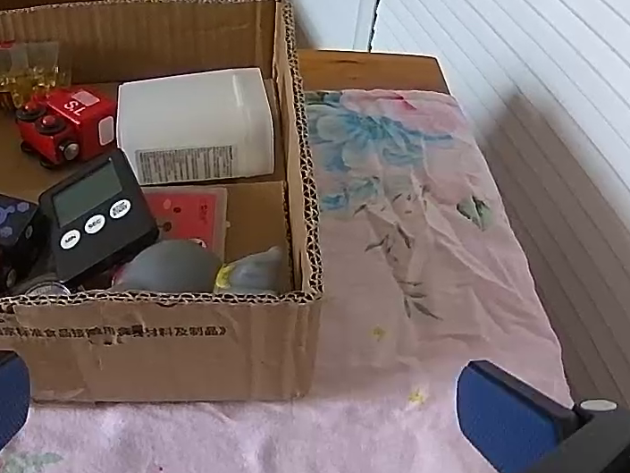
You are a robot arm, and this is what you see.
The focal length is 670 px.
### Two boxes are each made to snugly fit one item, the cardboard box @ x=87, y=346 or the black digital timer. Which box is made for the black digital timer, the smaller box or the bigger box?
The smaller box.

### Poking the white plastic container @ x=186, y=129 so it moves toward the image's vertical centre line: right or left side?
Left.

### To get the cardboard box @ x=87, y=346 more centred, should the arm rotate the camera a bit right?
No.

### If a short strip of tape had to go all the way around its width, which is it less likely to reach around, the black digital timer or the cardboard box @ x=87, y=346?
The cardboard box.

